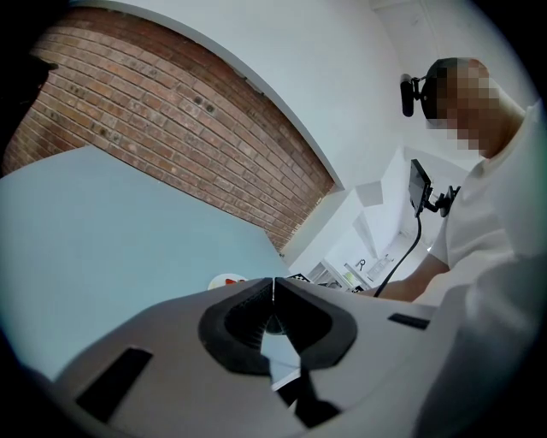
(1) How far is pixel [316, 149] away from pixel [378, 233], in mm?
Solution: 2364 mm
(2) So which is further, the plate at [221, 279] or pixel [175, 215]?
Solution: Pixel [175, 215]
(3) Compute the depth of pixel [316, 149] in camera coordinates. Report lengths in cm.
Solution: 72.0 cm
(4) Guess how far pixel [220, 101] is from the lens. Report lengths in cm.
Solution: 46.9 cm
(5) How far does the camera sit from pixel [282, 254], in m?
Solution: 1.180 m
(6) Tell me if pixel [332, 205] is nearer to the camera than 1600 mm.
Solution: Yes
